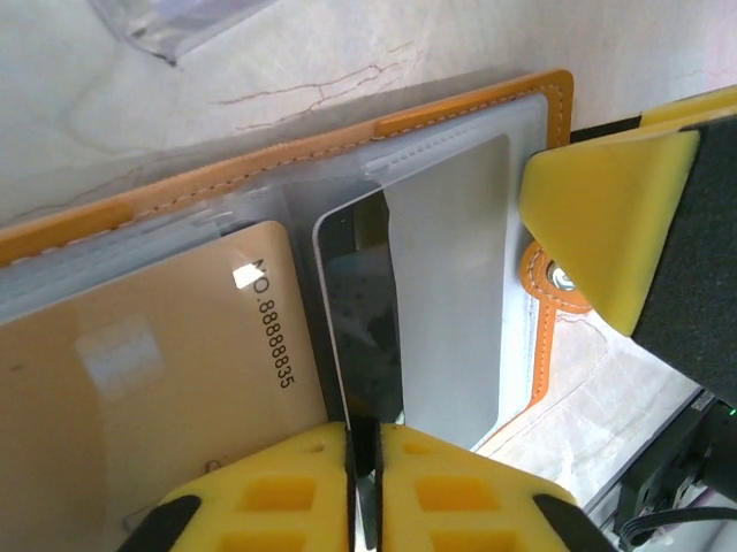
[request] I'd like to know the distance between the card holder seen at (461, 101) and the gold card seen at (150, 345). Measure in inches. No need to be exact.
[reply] 3 inches
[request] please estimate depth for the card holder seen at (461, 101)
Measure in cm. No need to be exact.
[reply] 9 centimeters
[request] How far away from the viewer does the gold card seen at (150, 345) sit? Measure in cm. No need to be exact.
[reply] 6 centimeters
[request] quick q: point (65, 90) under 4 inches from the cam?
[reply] Yep
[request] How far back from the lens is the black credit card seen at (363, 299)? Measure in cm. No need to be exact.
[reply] 8 centimeters
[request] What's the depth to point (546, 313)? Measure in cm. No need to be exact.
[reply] 13 centimeters
